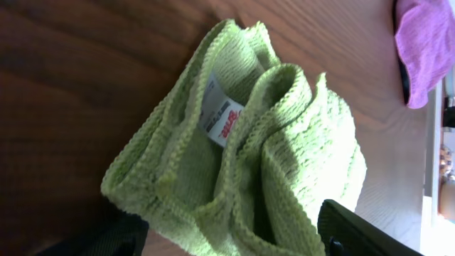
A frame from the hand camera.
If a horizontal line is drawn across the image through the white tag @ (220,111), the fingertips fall below it.
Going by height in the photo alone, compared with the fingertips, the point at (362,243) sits lower.
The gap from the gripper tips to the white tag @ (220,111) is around 44 millimeters.
